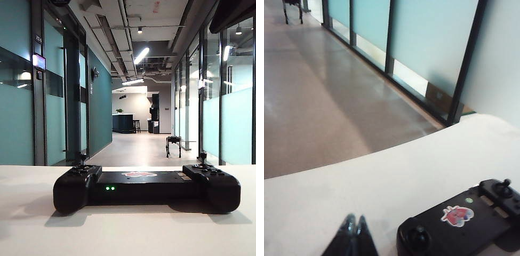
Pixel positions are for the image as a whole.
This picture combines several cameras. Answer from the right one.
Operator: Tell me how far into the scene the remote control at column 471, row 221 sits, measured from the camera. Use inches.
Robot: Close to 13.7 in.
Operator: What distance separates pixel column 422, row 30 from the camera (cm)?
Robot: Roughly 208.6 cm.
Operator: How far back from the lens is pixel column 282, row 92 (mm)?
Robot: Somewhere near 2257 mm.
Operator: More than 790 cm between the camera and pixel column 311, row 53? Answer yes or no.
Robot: no
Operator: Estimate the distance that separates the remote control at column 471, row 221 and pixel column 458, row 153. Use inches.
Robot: It's about 7.7 in.
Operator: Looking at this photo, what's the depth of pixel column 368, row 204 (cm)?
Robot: Approximately 38.4 cm.
